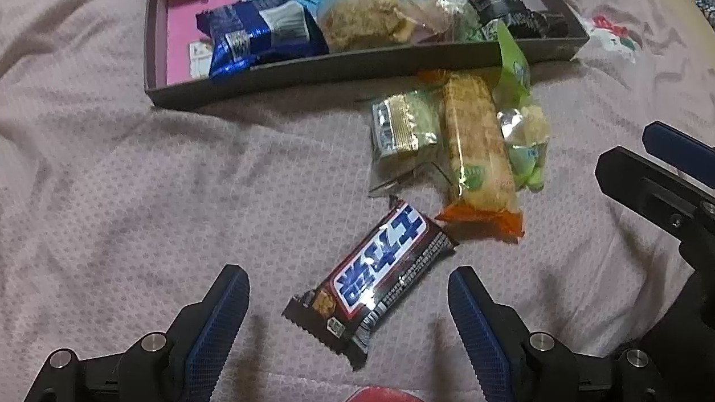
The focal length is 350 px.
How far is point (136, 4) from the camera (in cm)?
19.4
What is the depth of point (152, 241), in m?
0.14
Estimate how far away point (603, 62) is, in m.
0.23
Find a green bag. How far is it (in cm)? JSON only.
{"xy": [522, 126], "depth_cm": 17.9}
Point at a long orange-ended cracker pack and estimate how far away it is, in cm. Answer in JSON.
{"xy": [476, 154], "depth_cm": 16.3}
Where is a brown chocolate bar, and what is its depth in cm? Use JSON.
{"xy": [374, 279], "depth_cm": 14.2}
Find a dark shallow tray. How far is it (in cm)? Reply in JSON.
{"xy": [359, 74], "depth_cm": 18.4}
